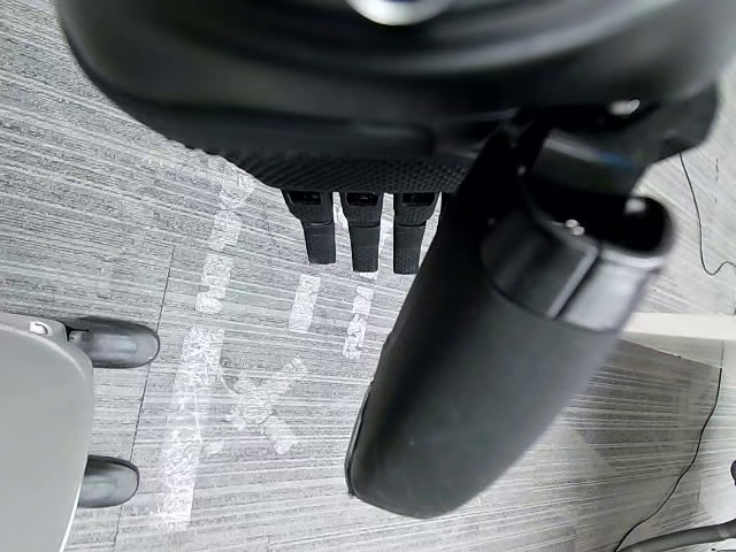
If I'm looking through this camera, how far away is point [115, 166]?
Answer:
It's about 49.0 cm away.
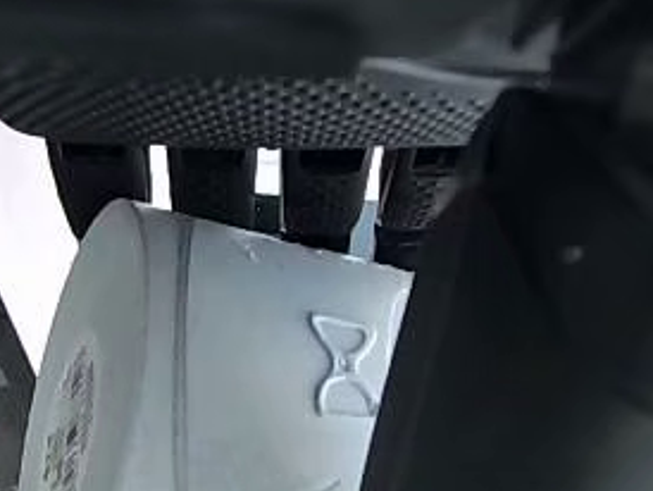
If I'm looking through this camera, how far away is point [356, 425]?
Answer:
It's about 9.2 cm away.
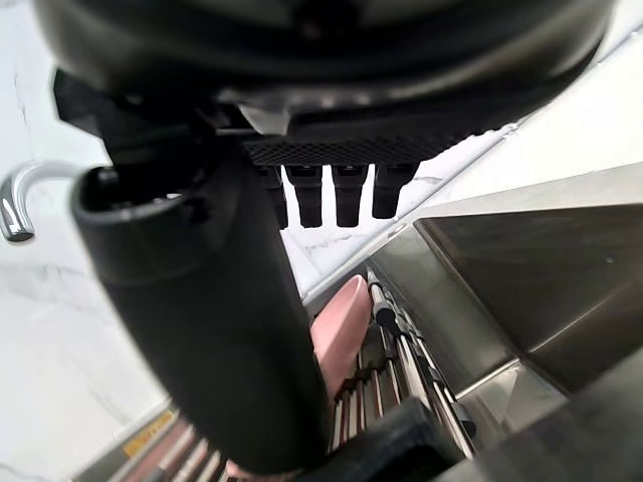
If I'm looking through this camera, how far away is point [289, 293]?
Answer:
It's about 6.7 cm away.
